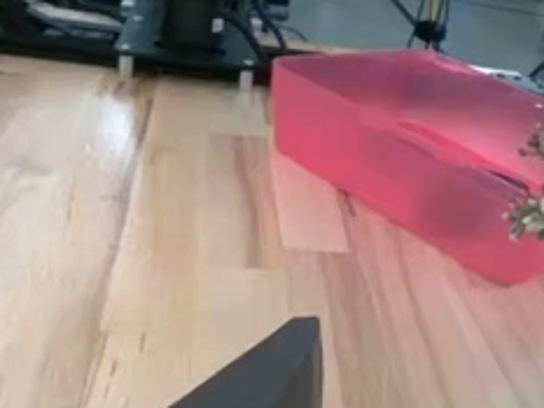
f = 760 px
> What's the distance to pixel x=489, y=276 from the camera position? Reply in plain English.
Looks like 45.8 cm.
> please estimate depth for pixel x=106, y=311
Reply in plain English.
The camera is 38.6 cm from pixel x=106, y=311.
> how far away is pixel x=131, y=213 from the camera in this shot
Reply in plain English.
Somewhere near 48.0 cm.
> For the log: distance between pixel x=250, y=94 and pixel x=489, y=276? Reply in plain English.
It's about 32.7 cm.
> How far away from the viewer does pixel x=407, y=224 sit? Reply in plain English.
Depth: 50.3 cm.
> Pixel x=505, y=292 — depth? Reply in plain English.
The depth is 44.3 cm.
> Is it the case that pixel x=173, y=124 is closer to the camera than pixel x=250, y=94?
yes
